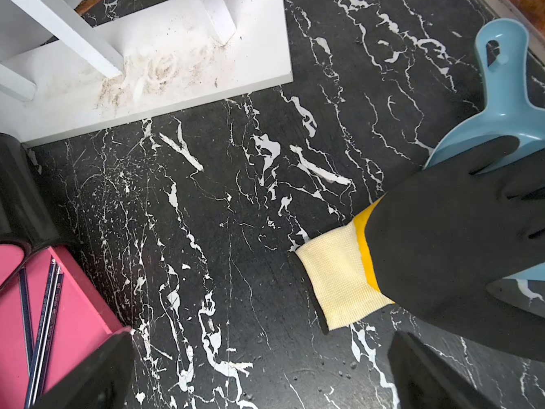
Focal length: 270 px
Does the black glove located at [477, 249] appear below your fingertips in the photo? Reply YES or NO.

NO

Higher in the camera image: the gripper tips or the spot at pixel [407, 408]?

the gripper tips

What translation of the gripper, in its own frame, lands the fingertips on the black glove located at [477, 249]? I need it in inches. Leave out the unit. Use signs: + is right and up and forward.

(6.6, -1.8, 4.5)

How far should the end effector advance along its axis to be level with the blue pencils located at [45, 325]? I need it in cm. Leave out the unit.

15.7

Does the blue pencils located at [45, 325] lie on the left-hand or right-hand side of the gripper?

left

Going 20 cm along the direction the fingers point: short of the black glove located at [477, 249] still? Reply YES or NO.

NO

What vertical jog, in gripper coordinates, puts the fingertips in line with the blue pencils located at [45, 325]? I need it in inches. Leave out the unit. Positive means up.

-7.3

